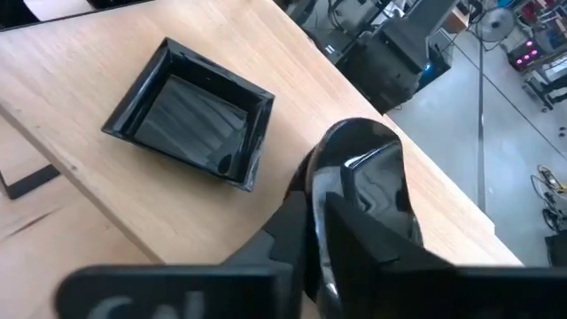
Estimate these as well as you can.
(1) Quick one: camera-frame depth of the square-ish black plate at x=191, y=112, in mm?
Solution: approx. 139 millimeters
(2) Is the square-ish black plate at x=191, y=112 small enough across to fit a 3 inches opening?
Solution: yep
